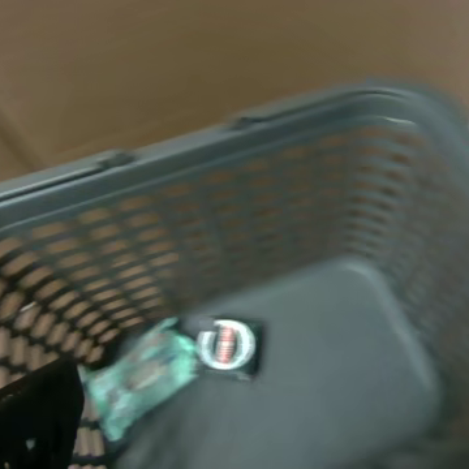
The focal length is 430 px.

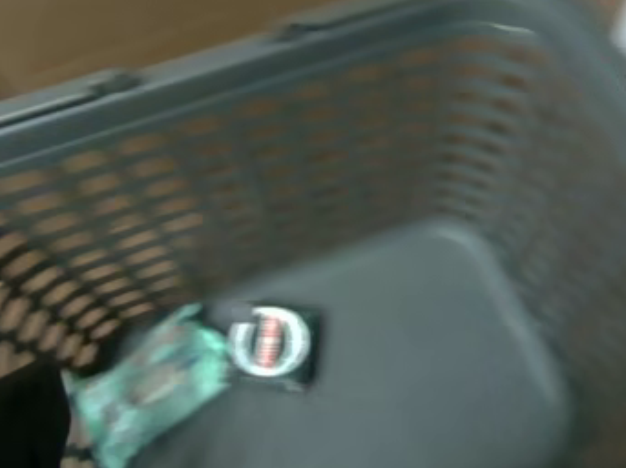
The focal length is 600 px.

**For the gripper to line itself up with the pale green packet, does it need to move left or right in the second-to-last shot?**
left

